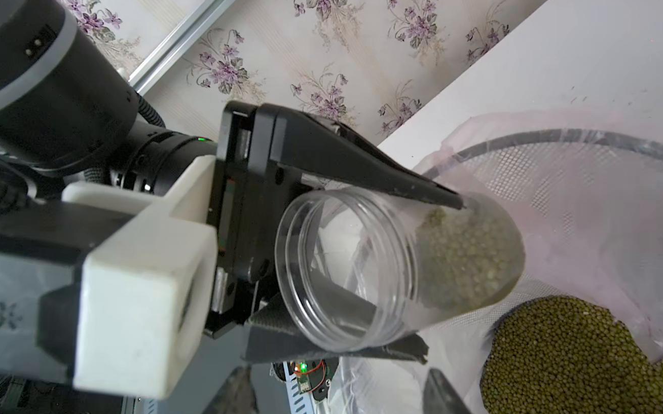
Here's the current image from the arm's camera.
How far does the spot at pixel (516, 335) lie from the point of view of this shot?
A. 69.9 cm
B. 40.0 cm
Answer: B.
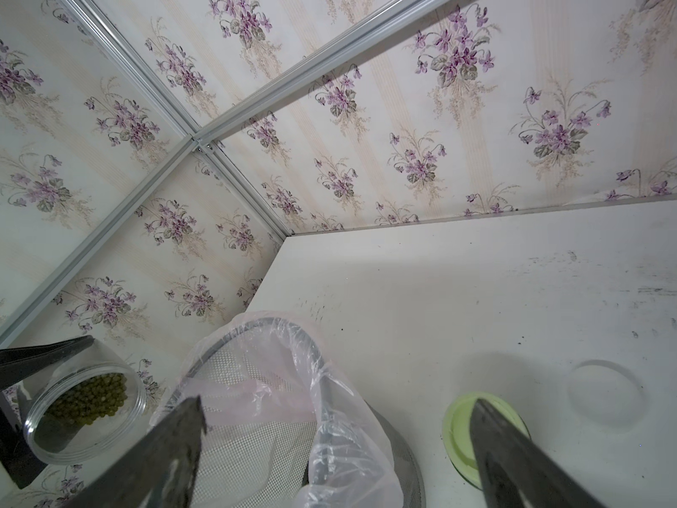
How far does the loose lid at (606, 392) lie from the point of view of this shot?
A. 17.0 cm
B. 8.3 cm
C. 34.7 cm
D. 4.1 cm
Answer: C.
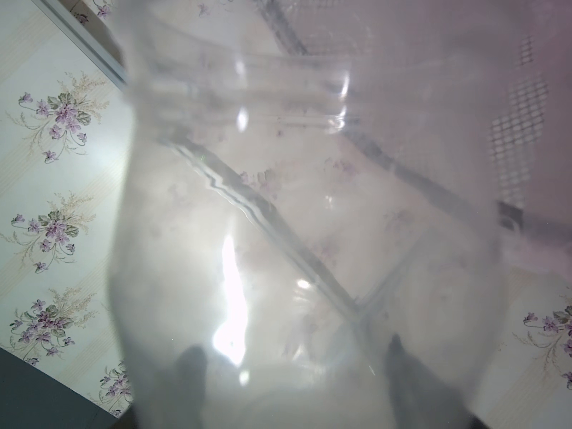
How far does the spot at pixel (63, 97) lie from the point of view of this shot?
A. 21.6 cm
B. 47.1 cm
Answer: B.
